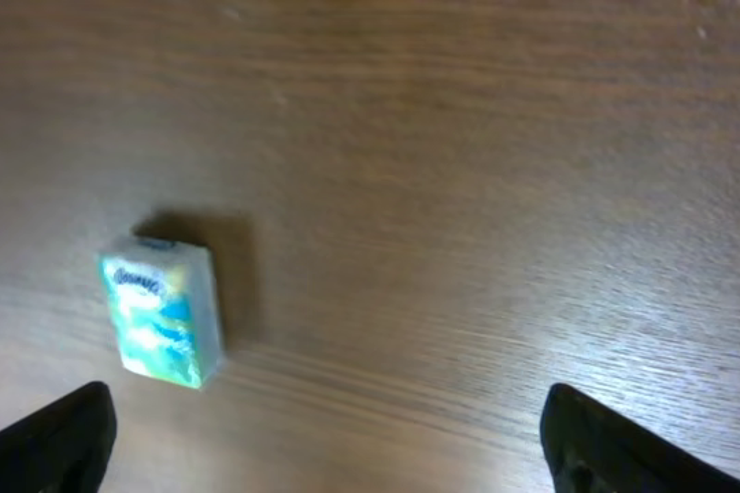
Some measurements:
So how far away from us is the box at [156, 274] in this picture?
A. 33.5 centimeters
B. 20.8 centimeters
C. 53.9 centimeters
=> B.
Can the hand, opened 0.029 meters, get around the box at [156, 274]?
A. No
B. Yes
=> A.
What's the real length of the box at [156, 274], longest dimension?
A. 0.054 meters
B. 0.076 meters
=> B.
